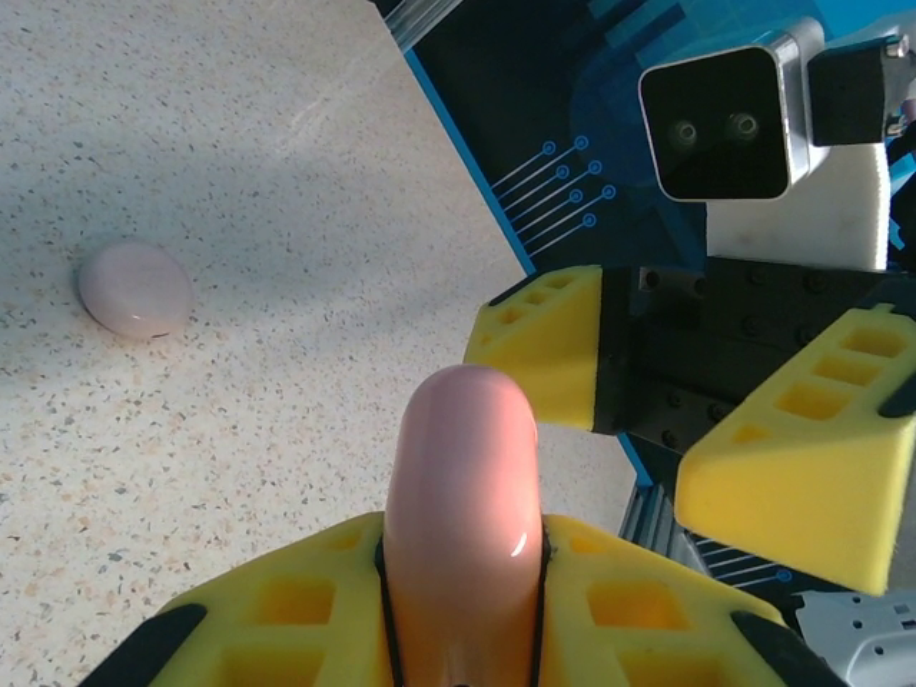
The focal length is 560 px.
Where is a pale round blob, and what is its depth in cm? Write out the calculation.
Pixel: (135, 286)
Endpoints: (104, 325), (170, 258)
Size in pixels = sqrt((170 - 104)^2 + (325 - 258)^2) = 94 px
Actual size ≈ 4.5 cm
Distance = focal length * actual size / size in pixels = 560 * 4.5 / 94 = 26.8 cm
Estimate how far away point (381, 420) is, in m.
0.376
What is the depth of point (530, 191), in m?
0.761
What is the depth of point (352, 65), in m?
0.586
